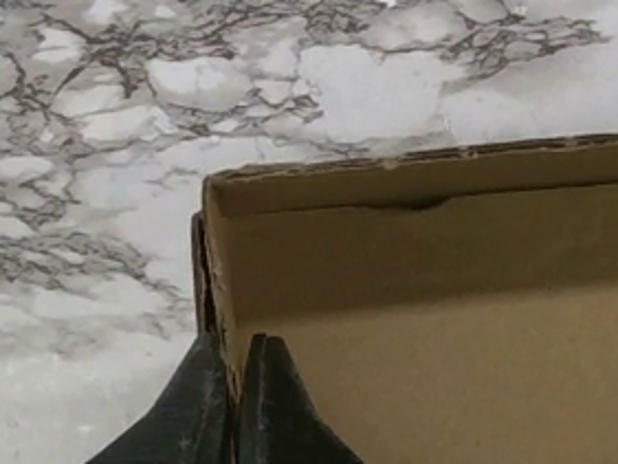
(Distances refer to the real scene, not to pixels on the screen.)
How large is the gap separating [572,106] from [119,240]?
184mm

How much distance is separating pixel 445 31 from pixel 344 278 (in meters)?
0.234

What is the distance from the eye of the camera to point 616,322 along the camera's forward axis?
17.2 cm

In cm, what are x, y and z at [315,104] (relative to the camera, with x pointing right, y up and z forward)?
(0.2, 4.9, 37.1)

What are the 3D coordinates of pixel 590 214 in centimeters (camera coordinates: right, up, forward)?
(5.1, 0.3, 17.3)

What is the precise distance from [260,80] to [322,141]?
0.035 meters

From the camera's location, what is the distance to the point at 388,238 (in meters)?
0.173

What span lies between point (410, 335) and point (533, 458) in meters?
0.031

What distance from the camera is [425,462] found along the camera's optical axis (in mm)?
169

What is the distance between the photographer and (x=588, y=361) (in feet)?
0.562

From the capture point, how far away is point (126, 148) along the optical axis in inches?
14.18

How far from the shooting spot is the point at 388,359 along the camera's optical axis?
171 mm

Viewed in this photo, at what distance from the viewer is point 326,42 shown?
378 millimetres

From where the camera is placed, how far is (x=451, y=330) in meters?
0.171

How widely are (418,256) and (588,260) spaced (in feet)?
0.100

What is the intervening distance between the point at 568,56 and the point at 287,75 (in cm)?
11.4

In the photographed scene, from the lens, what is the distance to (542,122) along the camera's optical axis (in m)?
0.377

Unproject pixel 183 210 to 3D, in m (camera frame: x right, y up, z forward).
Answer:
(-0.047, 0.008, 0.356)
